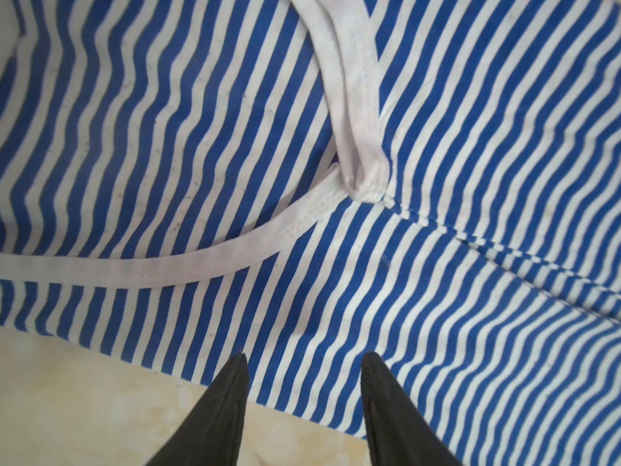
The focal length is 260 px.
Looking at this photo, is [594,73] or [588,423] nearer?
[594,73]

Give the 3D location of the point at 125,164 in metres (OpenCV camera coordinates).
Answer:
(-0.079, -0.028, 0.108)

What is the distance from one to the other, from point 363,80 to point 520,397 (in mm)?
164

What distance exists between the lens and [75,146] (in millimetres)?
104

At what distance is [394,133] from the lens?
0.107m

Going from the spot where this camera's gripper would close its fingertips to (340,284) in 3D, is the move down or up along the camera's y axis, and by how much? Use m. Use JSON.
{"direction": "up", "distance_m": 0.025}

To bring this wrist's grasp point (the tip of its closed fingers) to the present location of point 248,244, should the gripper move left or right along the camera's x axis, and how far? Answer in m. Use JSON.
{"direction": "left", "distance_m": 0.024}

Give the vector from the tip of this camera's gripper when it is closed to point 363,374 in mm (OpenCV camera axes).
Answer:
(23, 0, 2)

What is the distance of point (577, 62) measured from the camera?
107mm

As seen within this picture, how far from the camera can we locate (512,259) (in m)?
0.123

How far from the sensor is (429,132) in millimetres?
108

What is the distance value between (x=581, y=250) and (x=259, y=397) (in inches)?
6.61

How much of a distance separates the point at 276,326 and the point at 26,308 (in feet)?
0.397

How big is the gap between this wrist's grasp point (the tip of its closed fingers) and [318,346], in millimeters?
36

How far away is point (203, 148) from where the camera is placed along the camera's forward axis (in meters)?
0.108

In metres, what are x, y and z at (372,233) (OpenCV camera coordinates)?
(0.027, 0.000, 0.117)

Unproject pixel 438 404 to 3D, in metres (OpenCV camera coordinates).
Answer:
(0.065, 0.082, 0.140)

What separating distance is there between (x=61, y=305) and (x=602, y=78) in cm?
25.7

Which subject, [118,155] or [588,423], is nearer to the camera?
[118,155]

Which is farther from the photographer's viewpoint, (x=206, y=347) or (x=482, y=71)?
(x=206, y=347)

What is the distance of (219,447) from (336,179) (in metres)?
0.091

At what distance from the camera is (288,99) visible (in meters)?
0.105

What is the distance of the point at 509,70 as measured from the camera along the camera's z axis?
105 millimetres

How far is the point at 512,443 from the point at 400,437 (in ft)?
0.440

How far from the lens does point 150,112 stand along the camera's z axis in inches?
4.07
